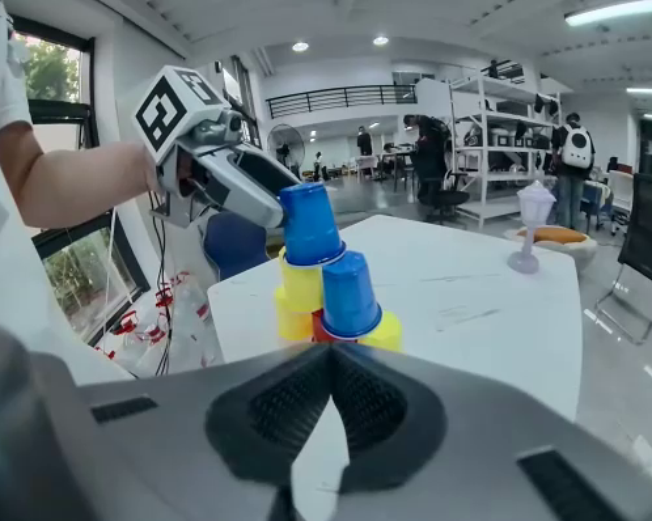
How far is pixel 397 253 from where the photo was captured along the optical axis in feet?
1.680

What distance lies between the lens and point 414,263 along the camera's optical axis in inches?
17.76

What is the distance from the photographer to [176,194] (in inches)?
6.53

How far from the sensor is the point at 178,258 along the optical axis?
129.1 cm

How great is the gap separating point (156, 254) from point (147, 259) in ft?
0.416

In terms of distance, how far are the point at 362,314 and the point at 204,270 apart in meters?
1.480

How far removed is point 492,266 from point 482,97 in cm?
252.3

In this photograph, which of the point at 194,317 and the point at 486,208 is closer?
the point at 194,317

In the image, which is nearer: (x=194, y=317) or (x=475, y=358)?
(x=475, y=358)

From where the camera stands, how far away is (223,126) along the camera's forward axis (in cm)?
16.4

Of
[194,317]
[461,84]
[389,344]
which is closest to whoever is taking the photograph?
[389,344]

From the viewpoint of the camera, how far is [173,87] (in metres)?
0.119

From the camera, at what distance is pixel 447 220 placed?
236.7 centimetres

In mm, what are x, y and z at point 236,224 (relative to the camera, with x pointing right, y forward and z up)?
(-643, 1329, 251)

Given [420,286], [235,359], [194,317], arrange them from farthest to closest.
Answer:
[194,317]
[420,286]
[235,359]

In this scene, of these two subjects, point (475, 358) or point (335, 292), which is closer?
point (335, 292)

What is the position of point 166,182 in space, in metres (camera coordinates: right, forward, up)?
(-0.156, 0.154, 0.073)

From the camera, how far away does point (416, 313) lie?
31.9 cm

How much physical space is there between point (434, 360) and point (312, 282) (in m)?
0.198

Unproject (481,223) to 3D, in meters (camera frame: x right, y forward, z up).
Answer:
(1.968, 2.088, 0.442)

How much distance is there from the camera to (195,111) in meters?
0.124

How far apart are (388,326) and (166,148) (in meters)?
0.286

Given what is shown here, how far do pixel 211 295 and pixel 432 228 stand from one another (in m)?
0.701
